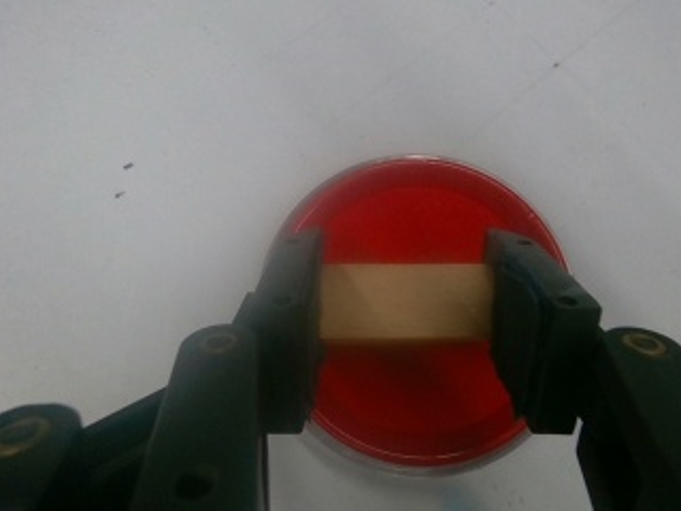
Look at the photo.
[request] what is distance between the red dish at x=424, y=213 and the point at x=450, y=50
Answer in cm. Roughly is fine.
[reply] 6 cm
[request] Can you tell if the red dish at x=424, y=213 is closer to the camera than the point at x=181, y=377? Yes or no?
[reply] no
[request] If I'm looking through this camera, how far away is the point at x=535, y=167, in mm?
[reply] 134 mm
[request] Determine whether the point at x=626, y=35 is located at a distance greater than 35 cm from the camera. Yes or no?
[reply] no
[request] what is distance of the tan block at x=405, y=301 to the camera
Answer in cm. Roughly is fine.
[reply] 8 cm
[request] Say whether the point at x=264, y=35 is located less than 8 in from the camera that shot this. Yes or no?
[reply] yes
